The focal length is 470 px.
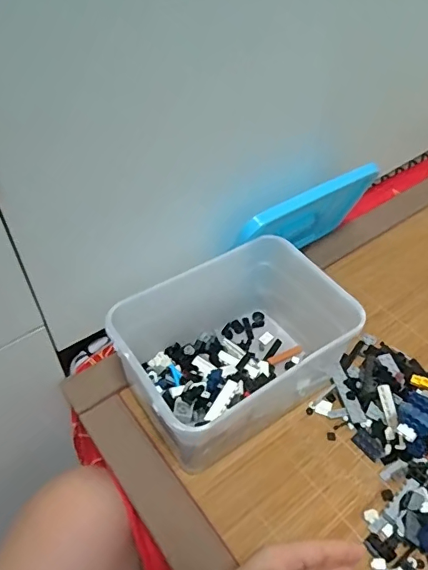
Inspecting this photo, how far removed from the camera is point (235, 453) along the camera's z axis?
475 millimetres

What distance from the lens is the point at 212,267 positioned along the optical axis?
1.653 feet

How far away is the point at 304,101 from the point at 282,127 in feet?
0.130

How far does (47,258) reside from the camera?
1.452ft

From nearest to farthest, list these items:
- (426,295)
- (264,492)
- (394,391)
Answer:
(264,492), (394,391), (426,295)

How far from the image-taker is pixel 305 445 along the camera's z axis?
483 mm

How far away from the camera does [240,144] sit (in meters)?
0.522

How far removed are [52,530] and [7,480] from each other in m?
0.110

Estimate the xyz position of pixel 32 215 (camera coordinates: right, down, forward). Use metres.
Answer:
(-0.156, -0.059, 0.407)

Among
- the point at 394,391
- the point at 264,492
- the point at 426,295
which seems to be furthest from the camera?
the point at 426,295

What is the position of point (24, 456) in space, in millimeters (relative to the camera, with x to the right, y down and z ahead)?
(-209, 190, 529)

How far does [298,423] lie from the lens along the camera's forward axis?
19.67 inches

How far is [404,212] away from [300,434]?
0.427 meters

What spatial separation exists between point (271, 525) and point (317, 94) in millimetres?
456

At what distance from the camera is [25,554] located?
44.2cm

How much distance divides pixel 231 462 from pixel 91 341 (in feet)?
0.714

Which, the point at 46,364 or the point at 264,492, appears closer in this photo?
the point at 264,492

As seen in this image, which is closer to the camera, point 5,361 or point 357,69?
point 5,361

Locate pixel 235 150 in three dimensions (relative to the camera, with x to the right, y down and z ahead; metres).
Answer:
(0.025, -0.150, 0.523)

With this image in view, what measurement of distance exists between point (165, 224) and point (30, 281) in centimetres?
15.1

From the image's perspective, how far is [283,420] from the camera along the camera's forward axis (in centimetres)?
50.2

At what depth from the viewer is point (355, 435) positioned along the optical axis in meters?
0.488

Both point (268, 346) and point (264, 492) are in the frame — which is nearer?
point (264, 492)
